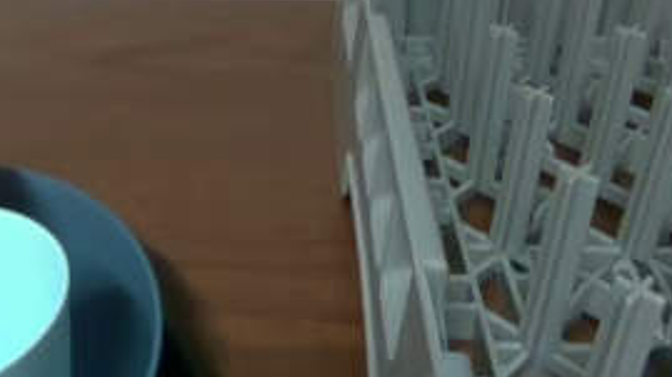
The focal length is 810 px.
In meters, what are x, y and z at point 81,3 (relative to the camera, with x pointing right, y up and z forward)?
(-0.194, 0.141, 0.589)

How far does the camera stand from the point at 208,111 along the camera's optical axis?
0.471m

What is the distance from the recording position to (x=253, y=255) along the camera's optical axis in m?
0.370

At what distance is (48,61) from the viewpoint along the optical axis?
0.511 m

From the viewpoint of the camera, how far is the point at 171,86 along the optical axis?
0.491m

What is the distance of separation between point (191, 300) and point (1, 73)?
9.77 inches

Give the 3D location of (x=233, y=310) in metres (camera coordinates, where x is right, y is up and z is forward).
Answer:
(-0.044, -0.051, 0.341)

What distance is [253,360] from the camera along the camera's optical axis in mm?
319

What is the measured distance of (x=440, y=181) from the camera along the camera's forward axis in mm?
394

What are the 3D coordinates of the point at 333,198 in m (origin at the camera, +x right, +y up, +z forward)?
(-0.003, -0.004, 0.407)

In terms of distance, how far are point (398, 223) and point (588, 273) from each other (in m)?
0.123

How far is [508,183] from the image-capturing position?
336 millimetres

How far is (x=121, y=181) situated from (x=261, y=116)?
9.7 cm

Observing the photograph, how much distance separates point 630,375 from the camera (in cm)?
23.7

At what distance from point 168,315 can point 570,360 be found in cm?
15.5

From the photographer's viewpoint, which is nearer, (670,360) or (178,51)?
(670,360)

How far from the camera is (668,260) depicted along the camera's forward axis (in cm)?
35.7

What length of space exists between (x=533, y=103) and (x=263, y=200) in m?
0.148

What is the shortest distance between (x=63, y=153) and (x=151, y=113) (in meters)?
0.061
